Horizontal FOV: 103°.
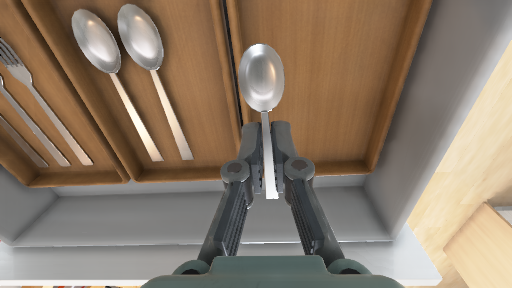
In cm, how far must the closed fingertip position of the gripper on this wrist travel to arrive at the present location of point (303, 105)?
13.0

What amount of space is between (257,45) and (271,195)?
0.404 ft

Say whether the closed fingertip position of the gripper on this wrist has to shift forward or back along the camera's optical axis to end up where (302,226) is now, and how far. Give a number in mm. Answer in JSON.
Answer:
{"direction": "back", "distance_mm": 51}

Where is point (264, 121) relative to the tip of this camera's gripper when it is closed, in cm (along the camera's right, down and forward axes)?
(-0.2, -1.7, -0.3)

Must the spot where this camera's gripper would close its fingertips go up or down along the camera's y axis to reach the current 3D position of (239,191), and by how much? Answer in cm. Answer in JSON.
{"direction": "down", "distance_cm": 1.9}

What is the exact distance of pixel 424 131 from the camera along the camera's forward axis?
192 mm

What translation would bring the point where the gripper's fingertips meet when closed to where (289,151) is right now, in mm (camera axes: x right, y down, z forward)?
(11, 2, -25)

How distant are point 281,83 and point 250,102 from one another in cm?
2.2

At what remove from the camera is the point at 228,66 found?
0.663 ft

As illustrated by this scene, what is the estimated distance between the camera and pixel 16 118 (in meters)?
0.269

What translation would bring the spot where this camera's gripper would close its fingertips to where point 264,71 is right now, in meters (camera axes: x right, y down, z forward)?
(-0.003, -0.045, -0.016)

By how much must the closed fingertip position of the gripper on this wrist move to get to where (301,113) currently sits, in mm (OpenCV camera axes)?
(49, -40, 116)

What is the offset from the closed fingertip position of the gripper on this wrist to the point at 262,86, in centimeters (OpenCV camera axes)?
(-0.4, -3.8, -1.1)

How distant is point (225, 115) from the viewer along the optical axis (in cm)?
25.7

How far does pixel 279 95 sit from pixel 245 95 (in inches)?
0.82

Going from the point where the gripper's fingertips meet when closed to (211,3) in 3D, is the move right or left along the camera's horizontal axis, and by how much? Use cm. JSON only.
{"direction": "left", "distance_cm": 4.5}

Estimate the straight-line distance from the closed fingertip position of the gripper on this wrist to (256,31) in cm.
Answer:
13.1

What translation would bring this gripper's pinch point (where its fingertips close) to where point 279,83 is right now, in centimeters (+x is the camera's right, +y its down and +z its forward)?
(0.6, -3.8, -1.5)

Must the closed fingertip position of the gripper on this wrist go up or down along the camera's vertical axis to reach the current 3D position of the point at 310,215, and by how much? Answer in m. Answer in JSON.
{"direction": "down", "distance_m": 0.025}

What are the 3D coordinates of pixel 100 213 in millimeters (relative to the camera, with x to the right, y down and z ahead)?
(-254, 113, 332)
